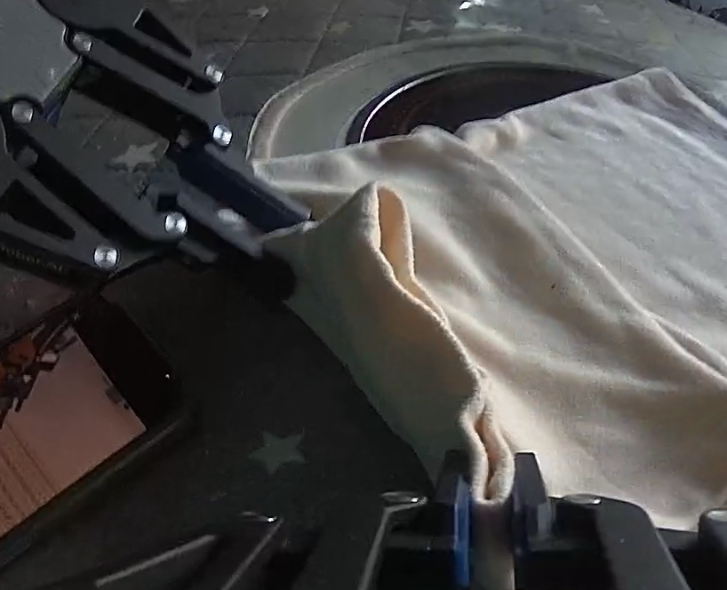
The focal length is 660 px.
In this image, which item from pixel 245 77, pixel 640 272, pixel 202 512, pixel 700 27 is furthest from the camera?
pixel 700 27

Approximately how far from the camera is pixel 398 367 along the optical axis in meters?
0.167

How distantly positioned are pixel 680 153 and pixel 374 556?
33.0cm

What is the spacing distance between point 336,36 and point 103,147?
0.630ft

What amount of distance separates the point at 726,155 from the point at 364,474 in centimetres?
28.9

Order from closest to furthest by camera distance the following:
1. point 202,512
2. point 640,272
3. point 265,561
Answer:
point 265,561
point 202,512
point 640,272

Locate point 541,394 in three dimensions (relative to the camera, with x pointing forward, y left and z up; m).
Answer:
(0.200, -0.055, -0.031)

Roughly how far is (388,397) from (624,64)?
14.56 inches

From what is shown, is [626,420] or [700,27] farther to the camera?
[700,27]

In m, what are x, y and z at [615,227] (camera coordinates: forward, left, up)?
(0.282, -0.113, 0.031)

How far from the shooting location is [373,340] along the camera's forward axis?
174 mm

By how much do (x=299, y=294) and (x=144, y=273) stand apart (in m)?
0.077

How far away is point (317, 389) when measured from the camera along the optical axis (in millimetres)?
217

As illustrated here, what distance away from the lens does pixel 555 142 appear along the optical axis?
33.8cm

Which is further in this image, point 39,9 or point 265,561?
point 39,9

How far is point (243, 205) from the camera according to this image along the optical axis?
0.775 ft

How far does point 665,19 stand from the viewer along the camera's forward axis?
51.9 cm

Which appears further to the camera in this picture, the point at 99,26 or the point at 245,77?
the point at 245,77

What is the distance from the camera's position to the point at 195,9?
19.65 inches

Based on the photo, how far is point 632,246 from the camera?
27.3cm

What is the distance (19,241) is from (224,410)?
0.085m

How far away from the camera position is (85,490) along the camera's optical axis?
0.179 meters

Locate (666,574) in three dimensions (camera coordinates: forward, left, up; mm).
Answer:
(69, -35, -34)
